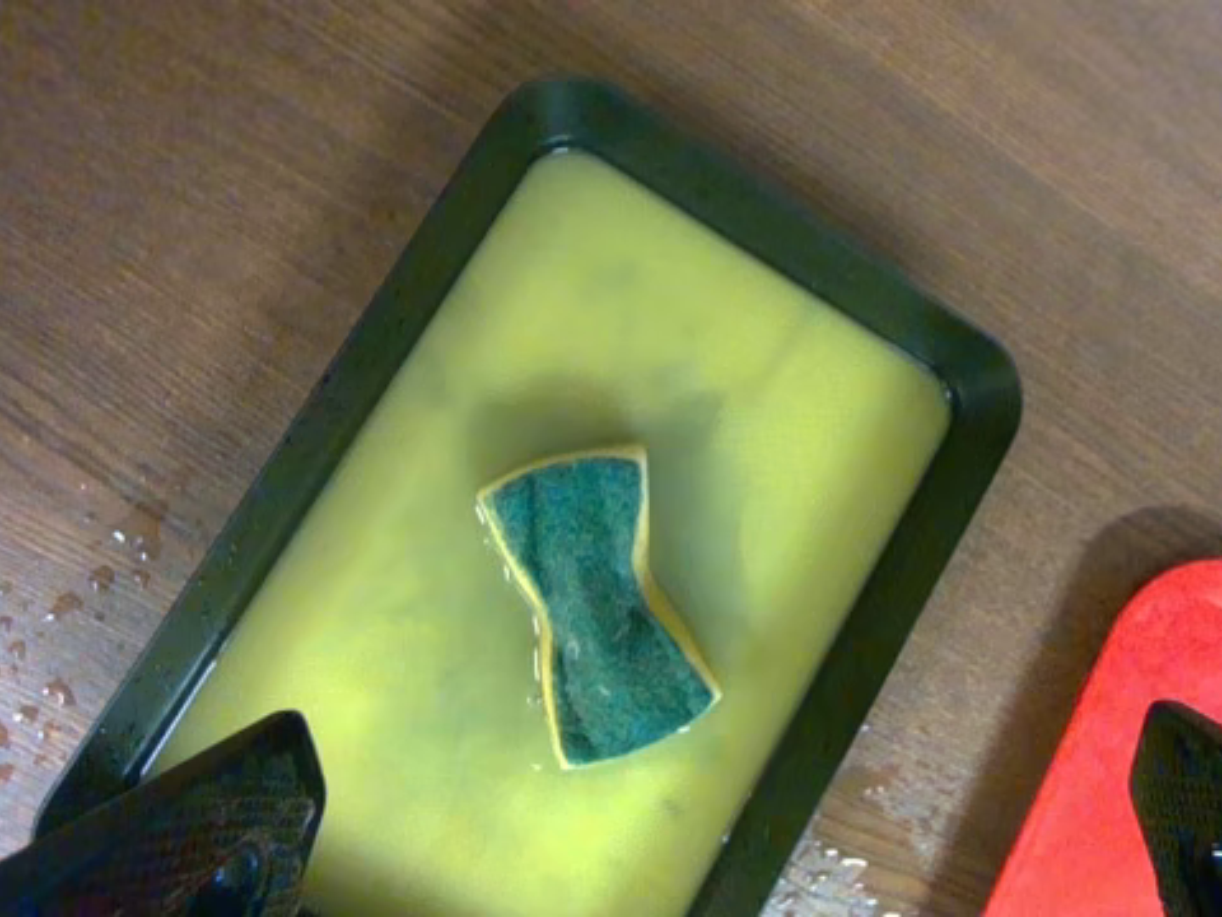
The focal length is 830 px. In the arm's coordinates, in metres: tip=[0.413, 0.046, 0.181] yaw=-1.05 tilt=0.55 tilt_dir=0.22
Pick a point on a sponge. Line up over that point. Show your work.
Sponge: at (625, 678)
Going straight down, the gripper lands at: (635, 607)
Error right in the picture ≈ -0.002 m
Error up in the picture ≈ -0.022 m
Picture right, in the arm's axes = (cos(yaw), sin(yaw)) = (cos(-1.05), sin(-1.05)) = (0.498, -0.867)
Picture up, in the arm's axes = (-sin(yaw), cos(yaw)) = (0.867, 0.498)
Move = error right × picture right + error up × picture up = -0.002 × (0.498, -0.867) + (-0.022) × (0.867, 0.498) = (-0.020, -0.009) m
New position = tip + move = (0.413, 0.046) + (-0.020, -0.009) = (0.393, 0.037) m
Length of the move = √((-0.020)² + (-0.009)²) = 0.022 m
Lined up already (within 0.02 m)? 0.022 ≥ 0.02, so no
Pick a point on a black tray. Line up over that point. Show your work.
Black tray: at (563, 113)
Going straight down, the gripper lands at: (635, 607)
Error right in the picture ≈ -0.024 m
Error up in the picture ≈ 0.155 m
Picture right, in the arm's axes = (cos(yaw), sin(yaw)) = (cos(-1.05), sin(-1.05)) = (0.498, -0.867)
Picture up, in the arm's axes = (-sin(yaw), cos(yaw)) = (0.867, 0.498)
Move = error right × picture right + error up × picture up = -0.024 × (0.498, -0.867) + 0.155 × (0.867, 0.498) = (0.122, 0.098) m
New position = tip + move = (0.413, 0.046) + (0.122, 0.098) = (0.535, 0.144) m
Length of the move = √(0.122² + 0.098²) = 0.156 m
Lined up already (within 0.02 m)? 0.156 ≥ 0.02, so no
